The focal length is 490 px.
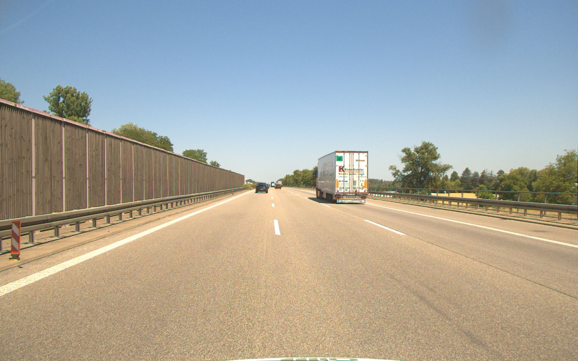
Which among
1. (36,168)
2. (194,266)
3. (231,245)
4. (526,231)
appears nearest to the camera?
(194,266)

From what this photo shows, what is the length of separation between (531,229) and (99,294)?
14744mm

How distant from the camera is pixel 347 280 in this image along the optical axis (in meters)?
7.61

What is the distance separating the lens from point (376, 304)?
20.0 ft

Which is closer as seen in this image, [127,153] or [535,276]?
[535,276]

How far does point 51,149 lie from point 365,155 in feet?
84.3

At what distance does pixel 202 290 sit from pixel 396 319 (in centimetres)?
283

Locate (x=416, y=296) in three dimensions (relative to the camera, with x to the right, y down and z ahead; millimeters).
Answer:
(1675, 1540, 6610)

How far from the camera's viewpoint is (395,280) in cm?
763

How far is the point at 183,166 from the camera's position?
121ft

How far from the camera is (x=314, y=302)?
20.3 ft

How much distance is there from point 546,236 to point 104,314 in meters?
13.3

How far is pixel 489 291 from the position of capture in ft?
22.7

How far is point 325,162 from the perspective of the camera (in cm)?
4548

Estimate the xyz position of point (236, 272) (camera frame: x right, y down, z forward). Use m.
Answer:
(-0.96, 1.52, 8.14)

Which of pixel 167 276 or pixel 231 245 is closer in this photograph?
pixel 167 276

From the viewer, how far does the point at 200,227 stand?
16.4 m

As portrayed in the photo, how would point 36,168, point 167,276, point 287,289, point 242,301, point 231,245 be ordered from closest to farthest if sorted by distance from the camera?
point 242,301 → point 287,289 → point 167,276 → point 231,245 → point 36,168

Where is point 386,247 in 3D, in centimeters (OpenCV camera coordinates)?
(221, 158, 1153)

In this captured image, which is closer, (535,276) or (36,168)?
(535,276)

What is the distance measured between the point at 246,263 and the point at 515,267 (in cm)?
494

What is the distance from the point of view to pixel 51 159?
1460cm

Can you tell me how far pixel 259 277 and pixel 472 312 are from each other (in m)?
3.41
